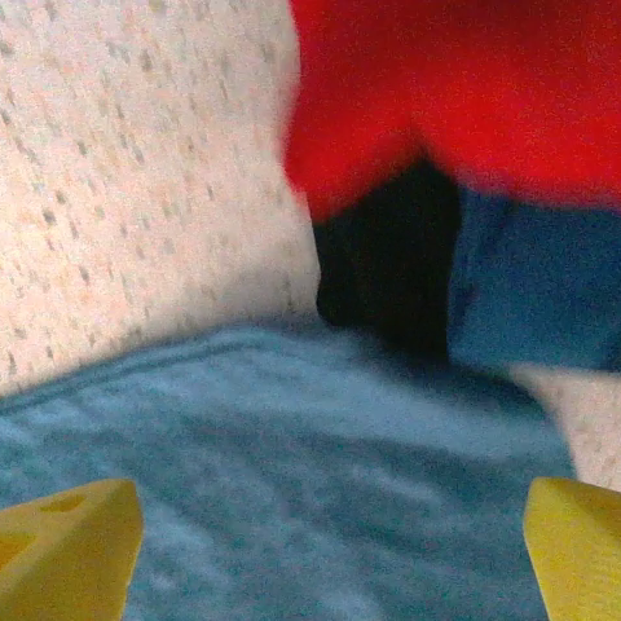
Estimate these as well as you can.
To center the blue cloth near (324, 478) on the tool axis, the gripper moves 0.2 cm to the left and 3.5 cm down.
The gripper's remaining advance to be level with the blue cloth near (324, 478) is 4.3 cm.
